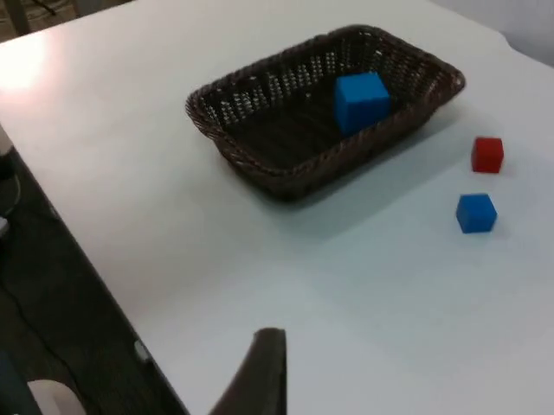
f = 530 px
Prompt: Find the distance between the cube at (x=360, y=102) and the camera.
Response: About 59.4 cm

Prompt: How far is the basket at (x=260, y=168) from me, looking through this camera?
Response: About 52.6 cm

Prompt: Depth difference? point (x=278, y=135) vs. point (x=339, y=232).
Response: About 10.0 cm

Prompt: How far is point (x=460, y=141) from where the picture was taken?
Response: About 64.4 cm

